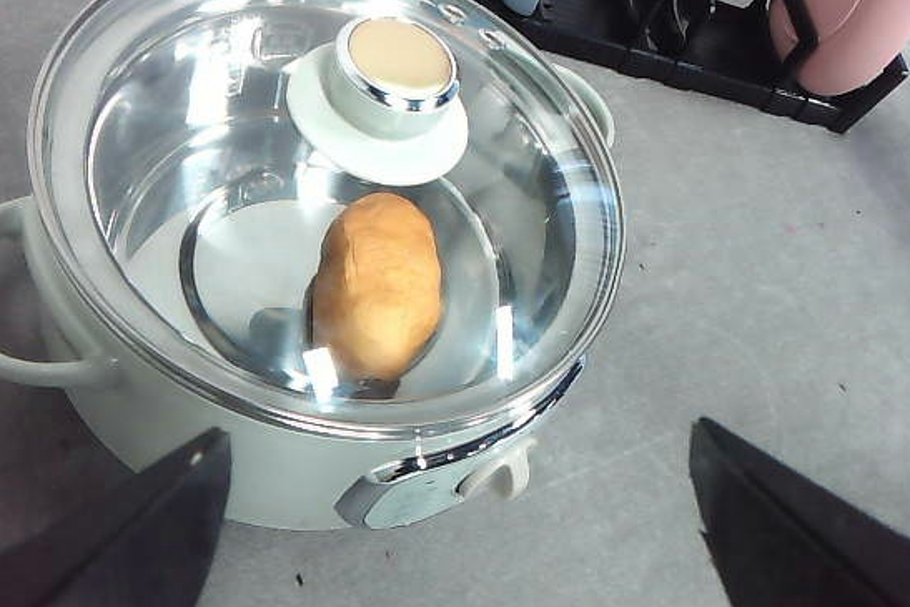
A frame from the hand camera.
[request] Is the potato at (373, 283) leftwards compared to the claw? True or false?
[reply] true
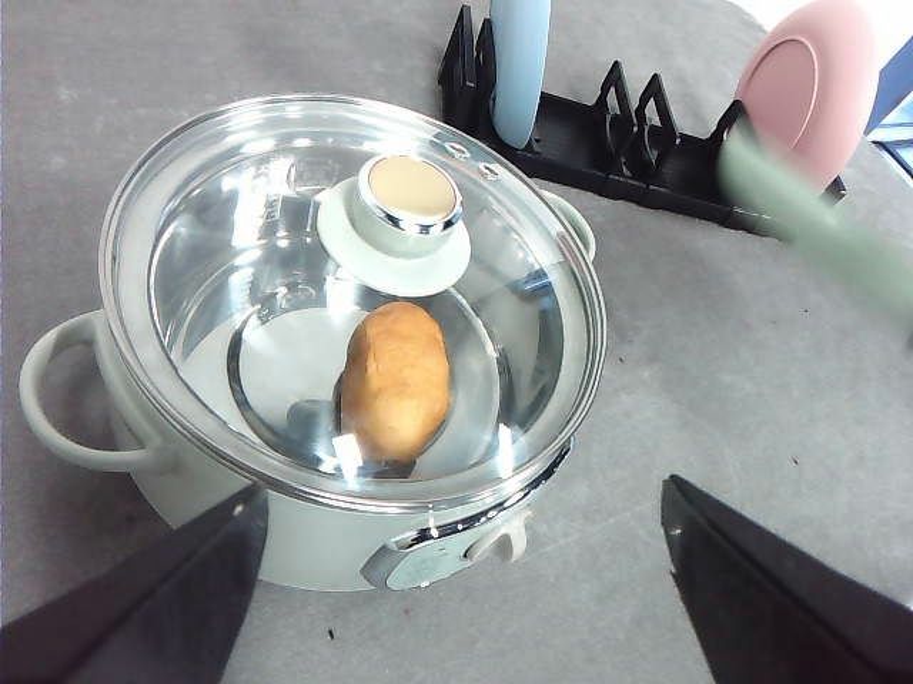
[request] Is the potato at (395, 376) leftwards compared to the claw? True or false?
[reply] true
